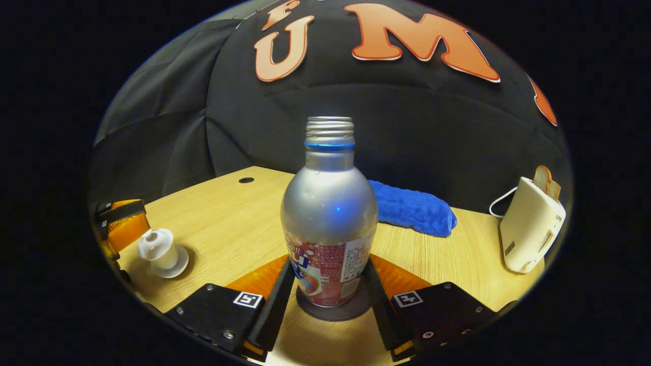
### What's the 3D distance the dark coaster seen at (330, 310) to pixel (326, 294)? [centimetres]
around 4.2 cm

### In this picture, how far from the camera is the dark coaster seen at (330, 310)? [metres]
around 0.113 m

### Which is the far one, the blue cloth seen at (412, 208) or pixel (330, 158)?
the blue cloth seen at (412, 208)

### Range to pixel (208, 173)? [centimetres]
around 63.2 cm

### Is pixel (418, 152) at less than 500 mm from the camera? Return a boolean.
true

